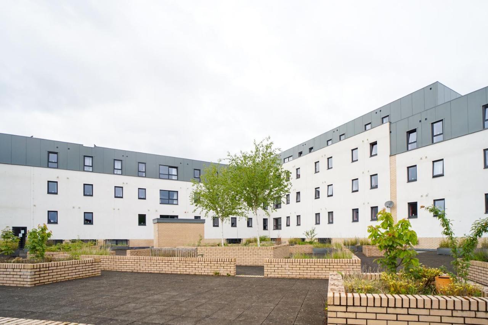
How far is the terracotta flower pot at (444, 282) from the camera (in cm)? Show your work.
Edge pixels: (435, 281), (451, 281)
Real size ≈ 27.0 cm
Apparent size = 451 - 435 = 16 px
Focal length ≈ 350 px
Distance from the camera = focal length * real size / apparent size = 350 * 27.0 / 16 = 590.6 cm
